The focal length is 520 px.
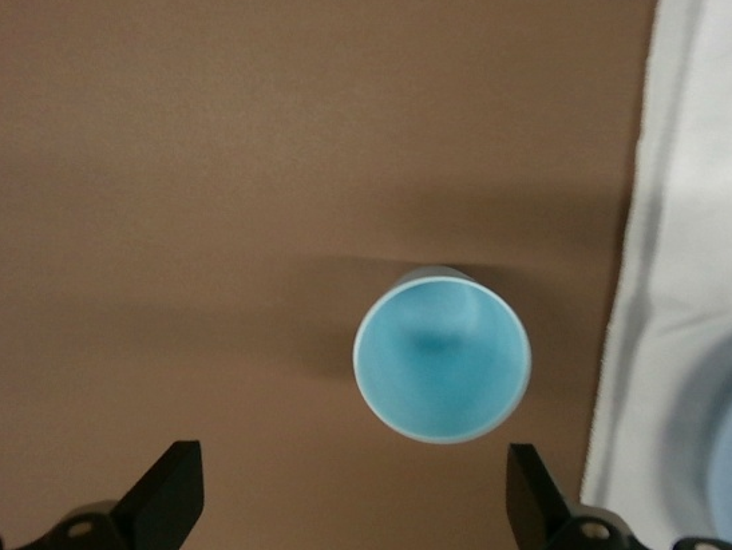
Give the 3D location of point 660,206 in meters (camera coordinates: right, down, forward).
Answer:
(0.163, -0.038, 0.279)

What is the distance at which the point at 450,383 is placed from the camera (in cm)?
28.3

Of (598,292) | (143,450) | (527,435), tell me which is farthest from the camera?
(143,450)

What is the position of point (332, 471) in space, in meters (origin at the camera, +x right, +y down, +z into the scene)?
(-0.021, 0.124, 0.326)

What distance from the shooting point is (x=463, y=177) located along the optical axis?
0.286 meters

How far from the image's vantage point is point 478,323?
0.298m

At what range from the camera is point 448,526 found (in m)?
0.327

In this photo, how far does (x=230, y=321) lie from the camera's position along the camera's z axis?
12.30 inches

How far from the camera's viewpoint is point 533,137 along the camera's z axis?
279 mm

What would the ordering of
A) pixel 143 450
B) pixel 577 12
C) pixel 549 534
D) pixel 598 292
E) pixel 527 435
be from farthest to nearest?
pixel 143 450
pixel 527 435
pixel 598 292
pixel 577 12
pixel 549 534

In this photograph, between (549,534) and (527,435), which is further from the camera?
(527,435)

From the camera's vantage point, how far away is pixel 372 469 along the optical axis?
324 mm

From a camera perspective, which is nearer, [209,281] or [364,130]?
[364,130]

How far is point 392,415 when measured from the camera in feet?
0.775

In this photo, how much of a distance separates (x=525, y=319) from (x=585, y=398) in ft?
0.204

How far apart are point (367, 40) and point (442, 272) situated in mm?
130

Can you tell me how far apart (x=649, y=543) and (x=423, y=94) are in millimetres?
310

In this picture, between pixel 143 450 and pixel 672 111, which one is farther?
pixel 143 450

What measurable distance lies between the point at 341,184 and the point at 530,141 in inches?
4.18

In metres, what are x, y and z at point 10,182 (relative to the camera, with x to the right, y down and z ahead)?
(-0.205, -0.053, 0.306)

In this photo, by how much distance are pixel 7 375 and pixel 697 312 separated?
418 mm

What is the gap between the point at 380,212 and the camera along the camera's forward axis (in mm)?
293

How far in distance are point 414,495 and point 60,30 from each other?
33.8 cm
